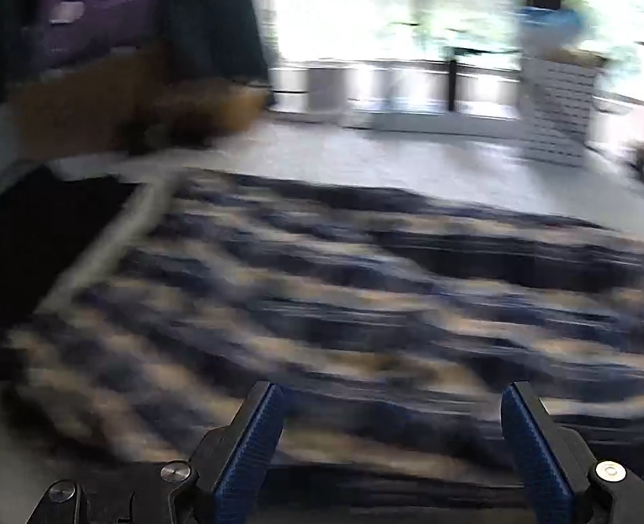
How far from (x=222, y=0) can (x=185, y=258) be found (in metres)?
0.433

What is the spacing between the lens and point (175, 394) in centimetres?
20.1

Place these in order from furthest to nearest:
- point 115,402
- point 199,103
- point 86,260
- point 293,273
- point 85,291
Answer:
point 199,103 → point 86,260 → point 85,291 → point 293,273 → point 115,402

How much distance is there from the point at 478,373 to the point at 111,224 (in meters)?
0.363

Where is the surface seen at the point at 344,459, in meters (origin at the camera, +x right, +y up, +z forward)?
(0.007, -0.081, 0.155)

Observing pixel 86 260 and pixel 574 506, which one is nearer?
pixel 574 506

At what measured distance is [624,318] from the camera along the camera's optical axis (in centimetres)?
17.7

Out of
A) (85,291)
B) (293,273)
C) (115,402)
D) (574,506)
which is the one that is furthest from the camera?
(85,291)

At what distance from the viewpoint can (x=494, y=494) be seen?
0.425ft

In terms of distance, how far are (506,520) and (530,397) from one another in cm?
8.1

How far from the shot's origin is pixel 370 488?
14.5 centimetres

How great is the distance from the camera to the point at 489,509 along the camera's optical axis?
0.425 ft

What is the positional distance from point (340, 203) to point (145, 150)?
355mm

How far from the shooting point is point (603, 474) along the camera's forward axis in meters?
0.059

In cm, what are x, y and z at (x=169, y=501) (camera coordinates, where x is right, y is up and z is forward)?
(-3.1, -4.4, 6.5)

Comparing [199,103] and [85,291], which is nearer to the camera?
[85,291]

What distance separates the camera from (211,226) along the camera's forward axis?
1.053 feet

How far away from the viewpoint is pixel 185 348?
225 millimetres

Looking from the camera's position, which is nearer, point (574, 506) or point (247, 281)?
point (574, 506)

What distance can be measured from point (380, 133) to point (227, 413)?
0.407 metres

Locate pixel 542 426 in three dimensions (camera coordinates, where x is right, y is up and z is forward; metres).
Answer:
(0.050, -0.038, 0.079)

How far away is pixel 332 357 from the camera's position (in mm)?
200

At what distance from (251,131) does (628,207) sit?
47.4 centimetres
